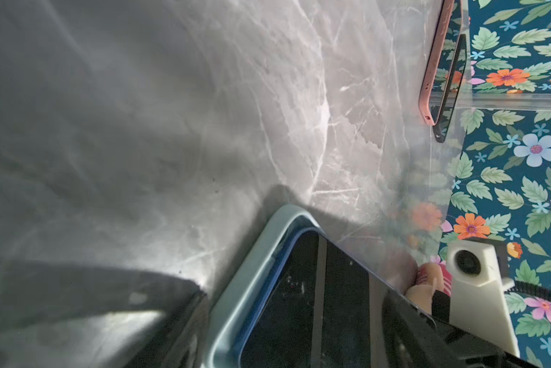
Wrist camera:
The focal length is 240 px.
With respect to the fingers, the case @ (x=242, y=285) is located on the left.
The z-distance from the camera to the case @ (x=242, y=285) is 10.1 cm.
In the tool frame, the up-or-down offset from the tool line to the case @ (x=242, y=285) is 0.1 cm up.
